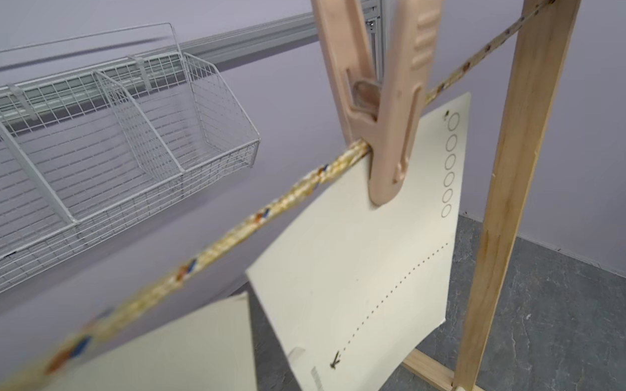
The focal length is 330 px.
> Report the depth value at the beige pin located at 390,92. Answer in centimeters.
~8.6 cm
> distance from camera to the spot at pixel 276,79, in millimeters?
~649 mm
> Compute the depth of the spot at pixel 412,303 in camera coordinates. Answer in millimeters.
~175 mm
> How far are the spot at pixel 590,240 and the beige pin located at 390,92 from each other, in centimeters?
~74.4 cm
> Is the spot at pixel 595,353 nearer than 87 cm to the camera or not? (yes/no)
Yes
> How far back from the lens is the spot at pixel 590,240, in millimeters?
~591 mm
